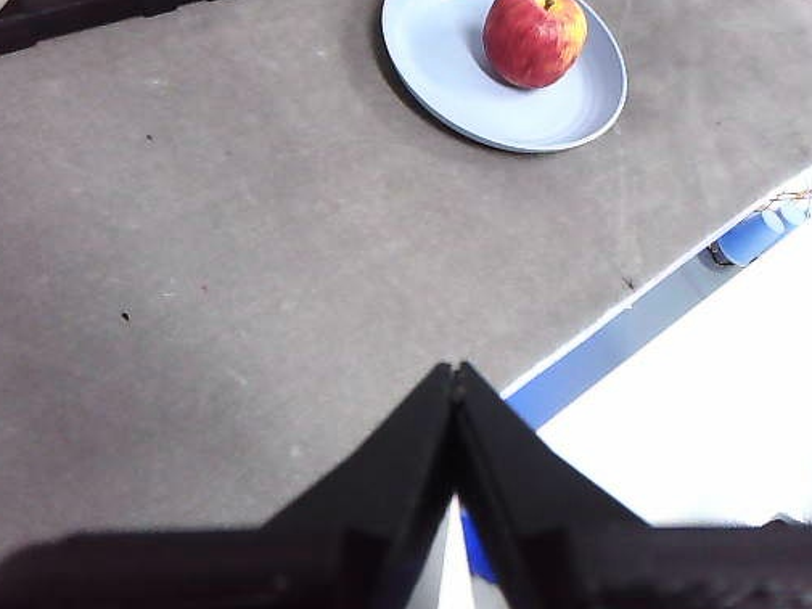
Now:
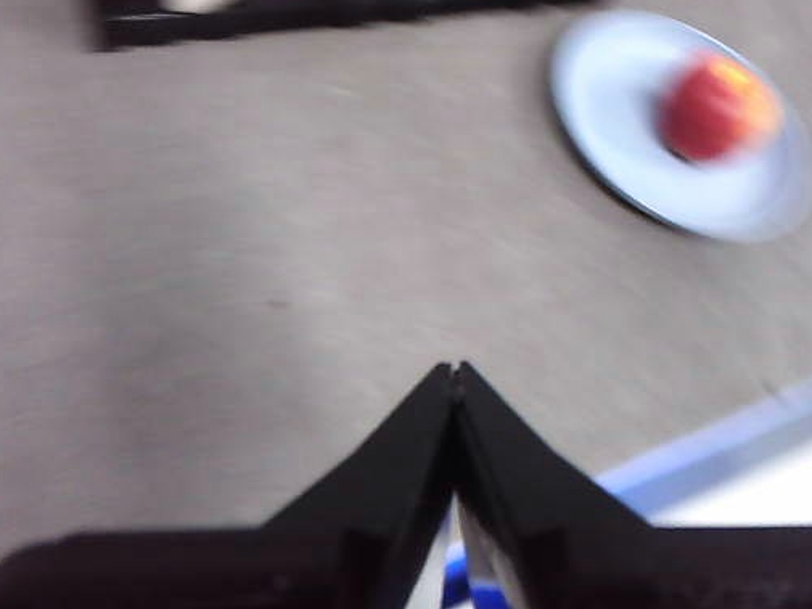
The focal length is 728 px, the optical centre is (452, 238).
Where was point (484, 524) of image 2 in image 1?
on the gripper
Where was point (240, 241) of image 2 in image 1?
[74, 258]
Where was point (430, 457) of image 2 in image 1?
on the gripper
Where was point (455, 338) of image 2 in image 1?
[321, 306]
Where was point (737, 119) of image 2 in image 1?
[558, 36]
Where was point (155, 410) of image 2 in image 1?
[18, 449]
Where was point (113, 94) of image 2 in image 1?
out of view
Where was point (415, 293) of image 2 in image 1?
[273, 270]
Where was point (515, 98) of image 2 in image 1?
[338, 57]
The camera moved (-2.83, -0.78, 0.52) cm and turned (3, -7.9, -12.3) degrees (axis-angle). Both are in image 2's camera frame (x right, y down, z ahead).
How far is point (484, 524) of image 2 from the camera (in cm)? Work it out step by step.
Same point in image 1: it moves with the camera, so can't triangulate
Depth: about 9.1 cm
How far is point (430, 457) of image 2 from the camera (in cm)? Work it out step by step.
Same point in image 1: it moves with the camera, so can't triangulate
Depth: about 9.6 cm
